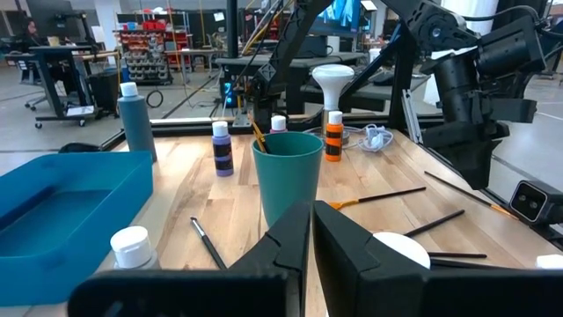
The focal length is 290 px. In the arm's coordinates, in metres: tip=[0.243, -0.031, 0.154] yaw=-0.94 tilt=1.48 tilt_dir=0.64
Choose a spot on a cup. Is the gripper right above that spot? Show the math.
Cup: pixel (288, 167)
Going straight down, the gripper lands: below the picture
Gap right in the picture ≈ -0.008 m
Gap up in the picture ≈ 0.211 m
Picture right, in the arm's axes = (cos(yaw), sin(yaw)) = (cos(-0.94), sin(-0.94)) = (0.590, -0.808)
Picture up, in the arm's axes = (-sin(yaw), cos(yaw)) = (0.808, 0.590)
Move = gap right × picture right + gap up × picture up = -0.008 × (0.590, -0.808) + 0.211 × (0.808, 0.590) = (0.166, 0.131) m
Goal = tip + move = (0.243, -0.031) + (0.166, 0.131) = (0.409, 0.100) m
Distance to move = √(0.166² + 0.131²) = 0.211 m
Lined up (within 0.02 m)? 0.211 ≥ 0.02, so no
